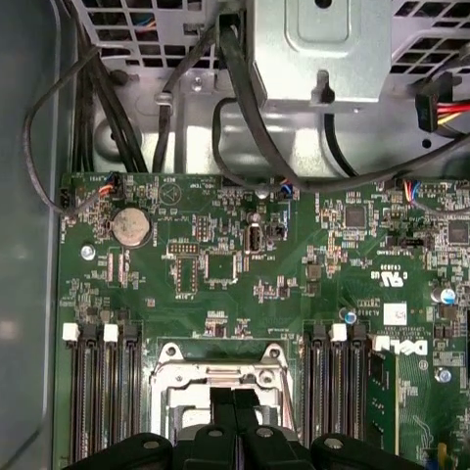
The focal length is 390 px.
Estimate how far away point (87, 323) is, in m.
0.209
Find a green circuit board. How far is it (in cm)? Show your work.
Pixel: (235, 271)
Opposite edges: (57, 321), (467, 322)
Apparent size = √((467 − 57)² + (322 − 321)²) = 410 px
Real size ≈ 22.5 cm
Distance from the camera = focal length × real size ÷ apparent size = 390 × 22.5 ÷ 410 = 21.4 cm
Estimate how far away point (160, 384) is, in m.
0.206
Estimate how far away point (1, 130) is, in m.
0.155
